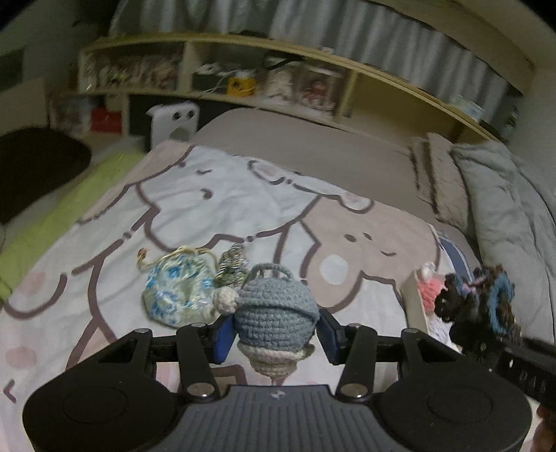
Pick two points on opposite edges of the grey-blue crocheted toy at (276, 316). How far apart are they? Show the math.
True span ≈ 4.4 cm
Opposite edges: (239, 341), (311, 294)
Span in pixels = √((311 - 239)² + (341 - 294)²) = 86 px
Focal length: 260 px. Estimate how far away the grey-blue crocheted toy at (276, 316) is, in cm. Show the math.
Depth = focal length × true span / span in pixels = 260 × 4.4 / 86 = 13.3 cm
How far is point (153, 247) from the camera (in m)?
0.324
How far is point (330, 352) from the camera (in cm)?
10.7
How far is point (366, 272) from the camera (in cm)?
40.2
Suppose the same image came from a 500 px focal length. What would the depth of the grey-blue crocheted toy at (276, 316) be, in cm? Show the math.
Depth = focal length × true span / span in pixels = 500 × 4.4 / 86 = 25.6 cm
